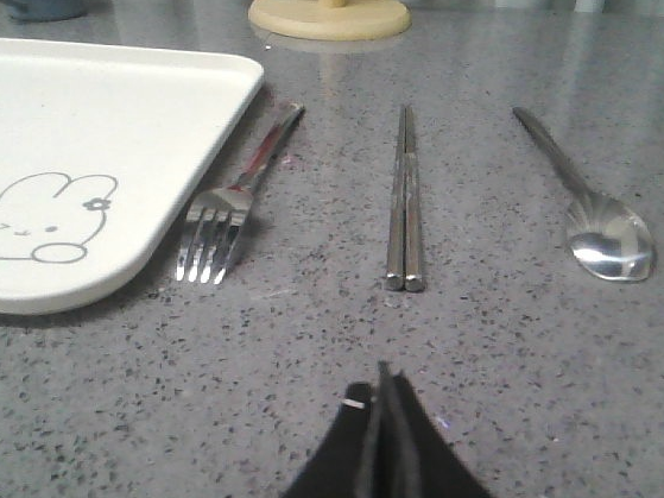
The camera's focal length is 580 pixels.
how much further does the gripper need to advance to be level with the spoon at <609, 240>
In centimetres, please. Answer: 14.7cm
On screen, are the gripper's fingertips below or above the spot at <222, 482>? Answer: Above
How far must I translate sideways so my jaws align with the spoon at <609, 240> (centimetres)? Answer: Right by 10.0cm
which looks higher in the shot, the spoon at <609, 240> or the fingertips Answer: The spoon at <609, 240>
